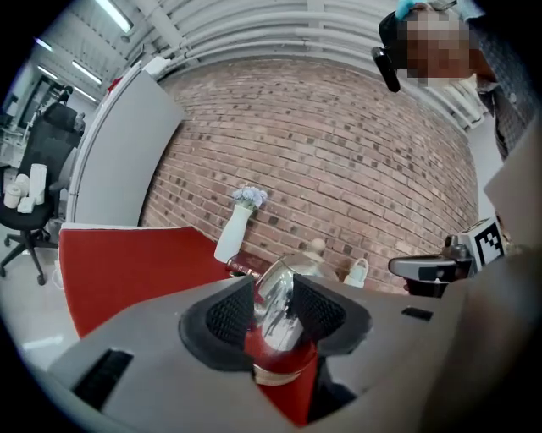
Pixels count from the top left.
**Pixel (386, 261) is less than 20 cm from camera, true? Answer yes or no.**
no

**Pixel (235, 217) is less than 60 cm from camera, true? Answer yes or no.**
yes

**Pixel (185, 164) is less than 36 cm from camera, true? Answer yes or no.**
no

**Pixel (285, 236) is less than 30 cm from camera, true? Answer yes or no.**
no

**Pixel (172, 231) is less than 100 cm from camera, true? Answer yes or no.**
yes

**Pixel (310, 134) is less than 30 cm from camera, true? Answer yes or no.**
no

